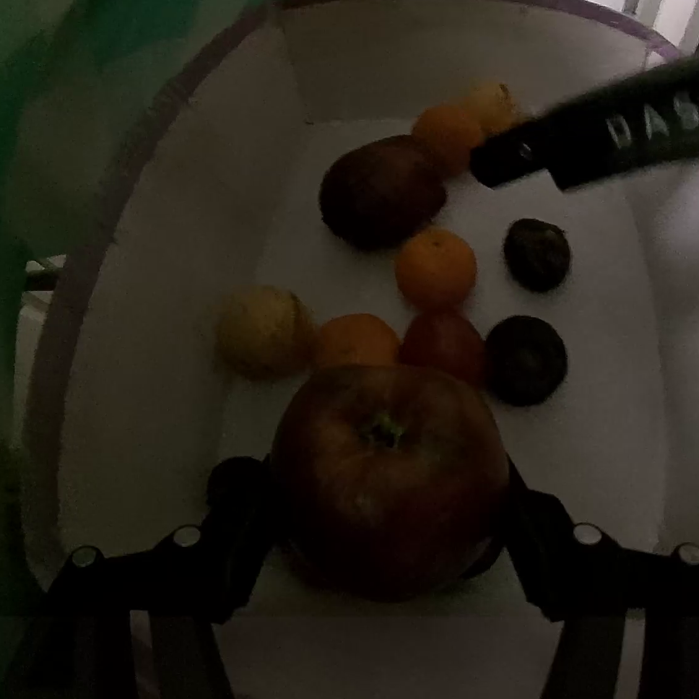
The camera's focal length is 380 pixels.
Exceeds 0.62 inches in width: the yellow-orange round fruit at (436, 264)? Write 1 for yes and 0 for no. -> 1
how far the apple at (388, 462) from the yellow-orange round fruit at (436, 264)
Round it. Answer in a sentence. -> Measured in 3D, the distance from the apple at (388, 462) to the yellow-orange round fruit at (436, 264) is 4 inches.
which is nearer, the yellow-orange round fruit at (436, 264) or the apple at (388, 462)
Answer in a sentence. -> In this photo, of the yellow-orange round fruit at (436, 264) and the apple at (388, 462), the one closer to the camera is the apple.
